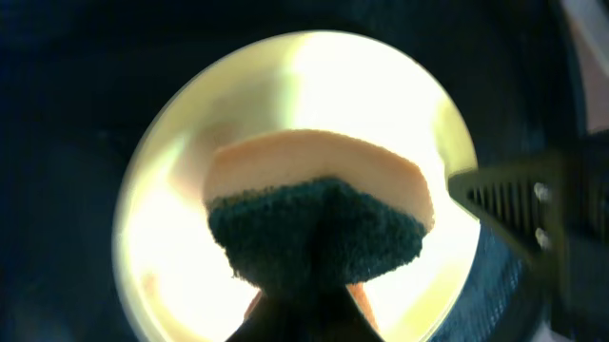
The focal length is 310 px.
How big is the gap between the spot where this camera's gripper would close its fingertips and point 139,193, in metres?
0.094

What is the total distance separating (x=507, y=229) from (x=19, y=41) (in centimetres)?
22.5

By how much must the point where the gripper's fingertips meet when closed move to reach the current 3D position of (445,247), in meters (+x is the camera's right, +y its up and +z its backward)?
(0.087, -0.013, -0.094)

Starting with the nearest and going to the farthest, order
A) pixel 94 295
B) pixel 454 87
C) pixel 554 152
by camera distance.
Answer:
pixel 554 152
pixel 94 295
pixel 454 87

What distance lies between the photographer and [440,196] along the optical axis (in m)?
0.183

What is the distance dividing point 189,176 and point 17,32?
84 mm

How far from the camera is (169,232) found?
5.99 inches

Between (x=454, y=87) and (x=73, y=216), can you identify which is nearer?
(x=73, y=216)

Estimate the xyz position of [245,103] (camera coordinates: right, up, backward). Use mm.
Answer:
(-30, 33, -151)

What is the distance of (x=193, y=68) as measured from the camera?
141 mm

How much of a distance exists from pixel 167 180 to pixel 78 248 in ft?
0.155

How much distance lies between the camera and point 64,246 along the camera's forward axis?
0.436 ft

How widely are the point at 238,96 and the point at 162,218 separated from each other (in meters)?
0.070

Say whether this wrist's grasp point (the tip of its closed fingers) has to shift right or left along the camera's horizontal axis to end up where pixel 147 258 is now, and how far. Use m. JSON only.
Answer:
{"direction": "left", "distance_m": 0.077}

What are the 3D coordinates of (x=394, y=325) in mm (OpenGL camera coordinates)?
(54, -96, -191)

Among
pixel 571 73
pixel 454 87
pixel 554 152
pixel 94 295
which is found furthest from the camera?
pixel 571 73

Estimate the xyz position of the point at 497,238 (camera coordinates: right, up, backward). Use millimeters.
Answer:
(130, -46, -209)

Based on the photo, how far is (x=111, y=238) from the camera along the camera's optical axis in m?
0.140

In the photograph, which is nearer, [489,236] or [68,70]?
[68,70]

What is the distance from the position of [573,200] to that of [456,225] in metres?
0.080

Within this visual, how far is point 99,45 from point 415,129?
156mm

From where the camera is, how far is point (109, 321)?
0.470 ft

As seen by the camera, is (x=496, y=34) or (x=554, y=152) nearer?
(x=554, y=152)

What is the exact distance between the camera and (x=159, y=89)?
0.137m

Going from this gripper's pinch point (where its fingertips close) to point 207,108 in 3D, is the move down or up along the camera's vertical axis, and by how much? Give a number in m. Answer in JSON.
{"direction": "up", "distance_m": 0.063}

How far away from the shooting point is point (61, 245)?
13.2 centimetres

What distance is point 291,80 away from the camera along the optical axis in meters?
0.156
